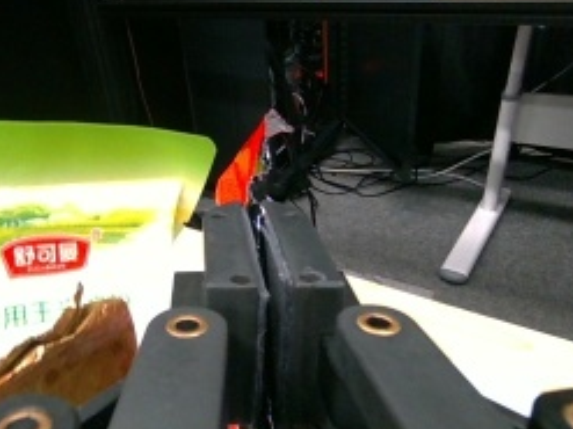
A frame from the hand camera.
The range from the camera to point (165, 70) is 1.44 metres.
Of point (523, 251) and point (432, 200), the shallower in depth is point (523, 251).
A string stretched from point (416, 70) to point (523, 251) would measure 0.63 metres.
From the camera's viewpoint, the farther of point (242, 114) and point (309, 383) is point (242, 114).
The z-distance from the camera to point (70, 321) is 0.14 metres.
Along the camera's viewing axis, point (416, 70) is 1.67 metres out.
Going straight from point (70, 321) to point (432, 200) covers 1.76 metres.
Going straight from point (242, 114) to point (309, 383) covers 1.54 metres.
